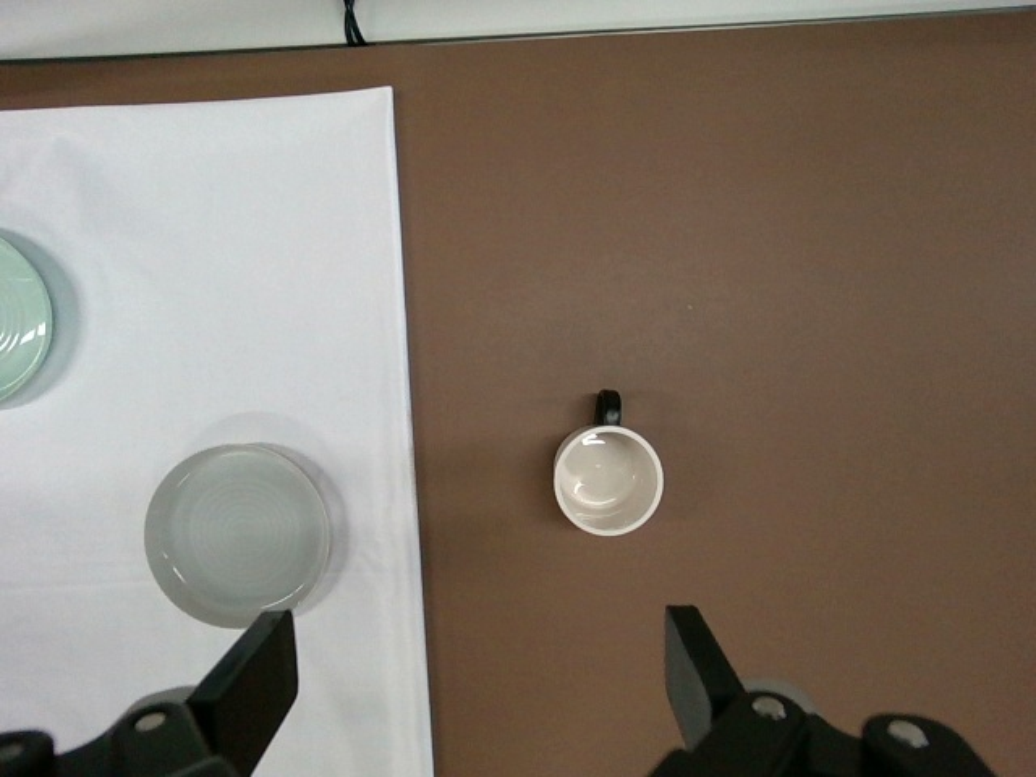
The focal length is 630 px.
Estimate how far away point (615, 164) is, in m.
0.619
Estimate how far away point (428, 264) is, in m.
0.623
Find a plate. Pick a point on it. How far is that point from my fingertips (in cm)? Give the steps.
Where the fingertips would meet: pixel (480, 619), depth ≈ 16.4 cm
Plate: pixel (235, 526), depth ≈ 62.1 cm
Ahead = object depth - fingertip depth = 62.1 - 16.4 = 45.7 cm
Right of the fingertips ≈ -27.5 cm
Down from the fingertips ≈ 7.6 cm
Straight-line distance = sqrt(ahead^2 + right^2 + down^2) = sqrt(45.7^2 + (-27.5)^2 + 7.6^2) = 53.9 cm
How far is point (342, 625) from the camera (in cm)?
62.6
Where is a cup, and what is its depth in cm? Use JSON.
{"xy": [606, 465], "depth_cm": 61.8}
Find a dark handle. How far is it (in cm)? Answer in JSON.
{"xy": [609, 403], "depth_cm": 59.3}
